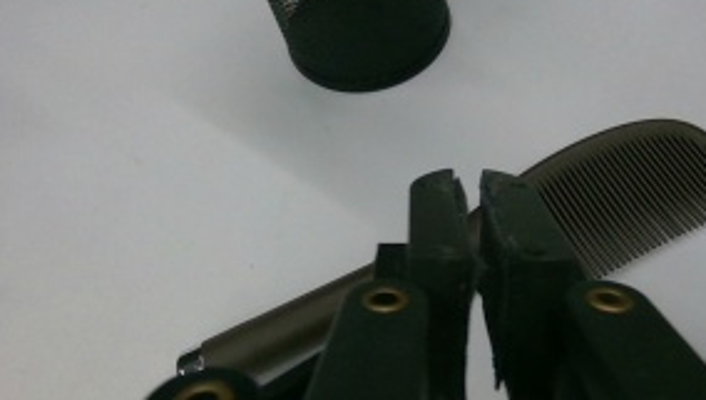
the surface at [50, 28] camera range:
329 millimetres
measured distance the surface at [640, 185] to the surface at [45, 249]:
248 millimetres
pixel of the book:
book not visible
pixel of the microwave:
not in view
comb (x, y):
[627, 187]
